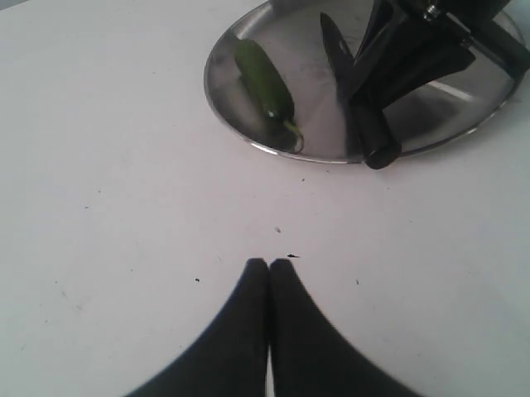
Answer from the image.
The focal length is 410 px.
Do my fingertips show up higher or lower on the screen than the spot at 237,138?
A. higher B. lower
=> B
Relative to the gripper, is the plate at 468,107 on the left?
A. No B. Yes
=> A
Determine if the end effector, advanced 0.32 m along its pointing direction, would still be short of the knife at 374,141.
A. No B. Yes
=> A
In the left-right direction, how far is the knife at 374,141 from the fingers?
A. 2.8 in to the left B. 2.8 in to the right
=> B
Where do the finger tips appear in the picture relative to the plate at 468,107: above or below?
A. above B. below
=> B
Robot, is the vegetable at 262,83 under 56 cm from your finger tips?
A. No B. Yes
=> B
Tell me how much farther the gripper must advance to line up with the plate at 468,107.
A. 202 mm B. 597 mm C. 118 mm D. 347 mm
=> A
